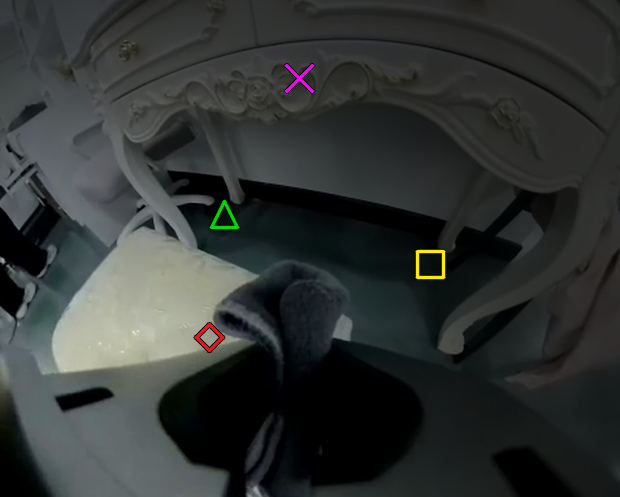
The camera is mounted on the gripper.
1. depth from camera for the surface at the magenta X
16.3 cm
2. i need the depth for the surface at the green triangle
90.4 cm
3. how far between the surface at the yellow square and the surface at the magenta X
74.5 cm
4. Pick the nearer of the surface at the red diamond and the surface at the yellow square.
the surface at the red diamond
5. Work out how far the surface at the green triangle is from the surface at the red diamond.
86.1 cm
